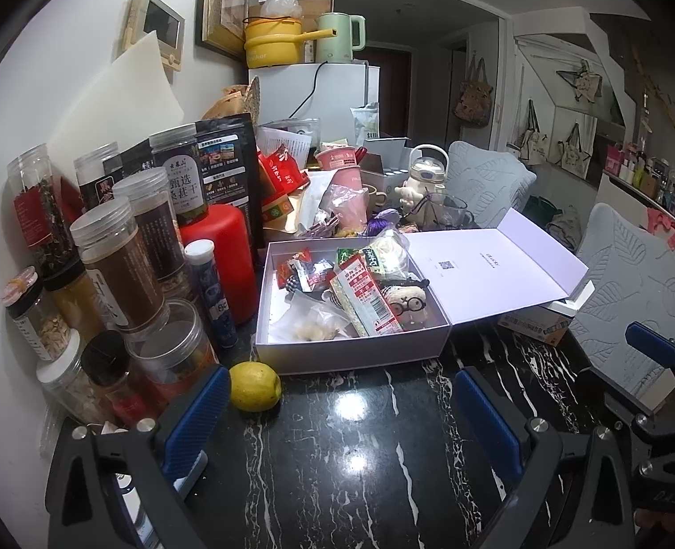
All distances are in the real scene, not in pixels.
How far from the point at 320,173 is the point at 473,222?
338mm

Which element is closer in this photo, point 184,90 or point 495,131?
point 184,90

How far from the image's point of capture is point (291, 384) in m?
0.294

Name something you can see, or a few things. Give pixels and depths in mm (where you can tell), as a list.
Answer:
- black tabletop (341, 467): 215 mm
- jars (115, 272): 158 mm
- clear bag (310, 327)
- box (350, 356): 295 mm

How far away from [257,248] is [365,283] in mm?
223

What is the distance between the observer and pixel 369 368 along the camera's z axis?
315 mm

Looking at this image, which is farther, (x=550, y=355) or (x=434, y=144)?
(x=434, y=144)

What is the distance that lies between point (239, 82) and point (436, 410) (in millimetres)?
1321

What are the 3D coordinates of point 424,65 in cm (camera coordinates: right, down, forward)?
(113.9, -279.5, 270.8)

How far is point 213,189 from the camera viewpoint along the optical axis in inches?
14.29

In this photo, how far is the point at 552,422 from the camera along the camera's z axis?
0.224 m

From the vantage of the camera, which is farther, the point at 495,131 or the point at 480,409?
the point at 495,131

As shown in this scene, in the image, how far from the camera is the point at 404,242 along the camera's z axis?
418mm

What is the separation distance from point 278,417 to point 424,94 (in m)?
3.897

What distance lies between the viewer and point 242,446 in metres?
0.226

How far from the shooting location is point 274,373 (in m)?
0.259

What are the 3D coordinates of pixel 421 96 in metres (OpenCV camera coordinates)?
(1.118, -2.416, 2.989)

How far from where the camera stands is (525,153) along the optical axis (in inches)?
61.42
